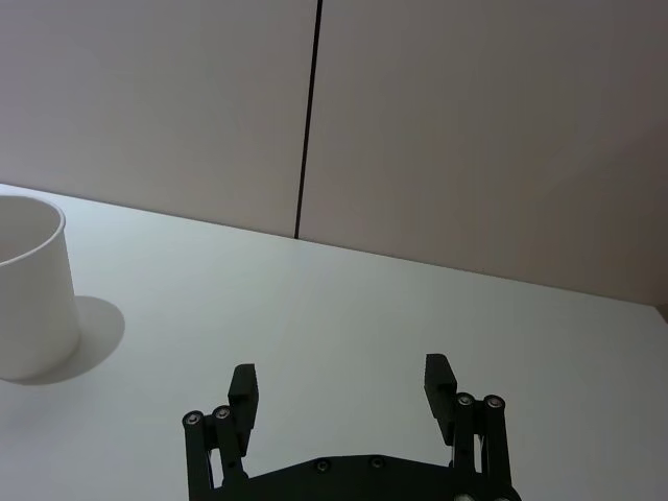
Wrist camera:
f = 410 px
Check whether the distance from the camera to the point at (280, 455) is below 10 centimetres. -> No.
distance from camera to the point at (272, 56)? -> 36.0 centimetres.
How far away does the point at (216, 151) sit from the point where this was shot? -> 42.4 centimetres.
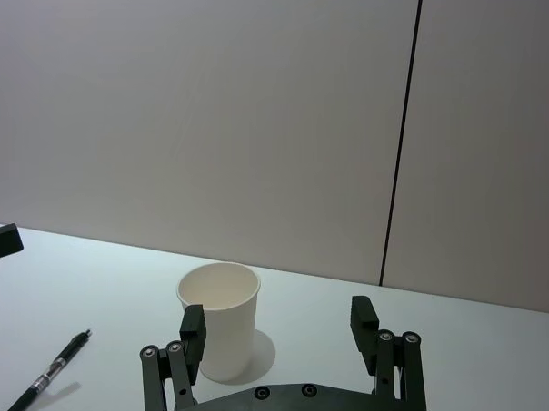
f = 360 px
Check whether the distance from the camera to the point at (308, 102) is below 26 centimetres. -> No.
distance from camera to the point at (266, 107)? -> 49.3 centimetres.
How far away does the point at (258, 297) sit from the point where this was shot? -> 53.9 centimetres.
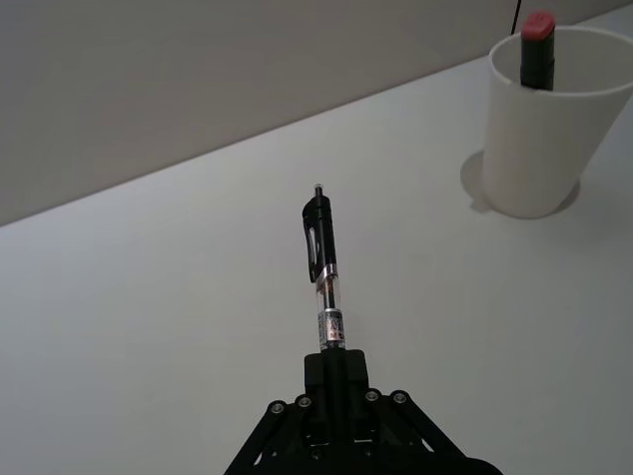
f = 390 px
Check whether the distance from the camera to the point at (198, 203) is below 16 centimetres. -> No.
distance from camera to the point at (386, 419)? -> 14.1 centimetres.
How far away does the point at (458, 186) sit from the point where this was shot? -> 33.4 centimetres.
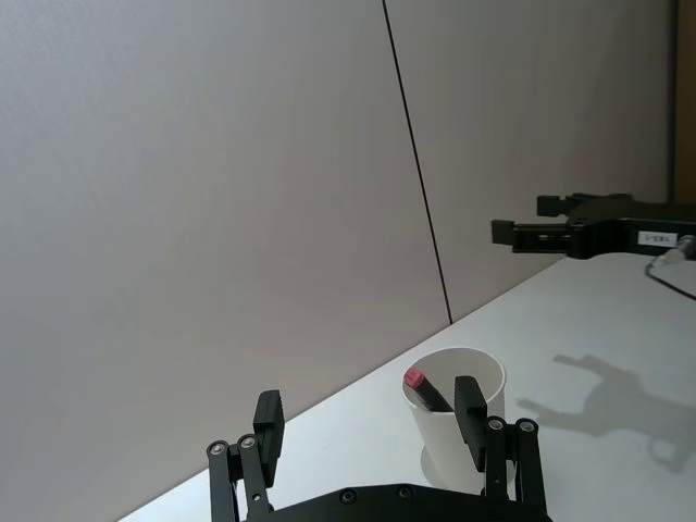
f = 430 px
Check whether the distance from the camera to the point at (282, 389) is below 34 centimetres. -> No.
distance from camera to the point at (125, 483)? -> 44.4 centimetres.
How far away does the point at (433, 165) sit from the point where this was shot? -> 56.1 centimetres.
